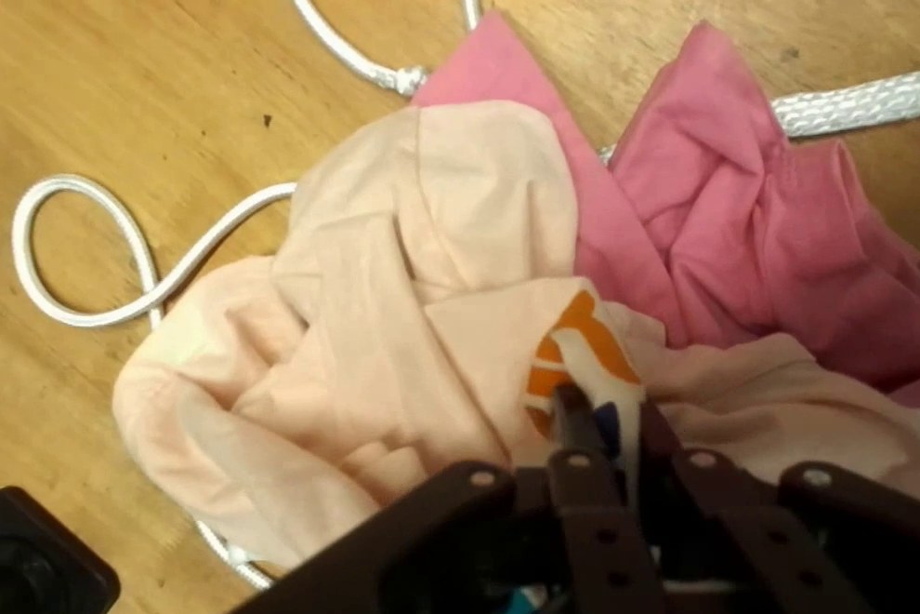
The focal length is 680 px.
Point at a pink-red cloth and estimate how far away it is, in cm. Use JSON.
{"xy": [738, 240], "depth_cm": 21.7}
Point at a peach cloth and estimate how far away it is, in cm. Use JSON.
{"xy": [324, 378], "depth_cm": 21.5}
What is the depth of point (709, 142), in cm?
20.9
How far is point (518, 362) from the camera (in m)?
0.193
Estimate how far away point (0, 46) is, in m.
0.282
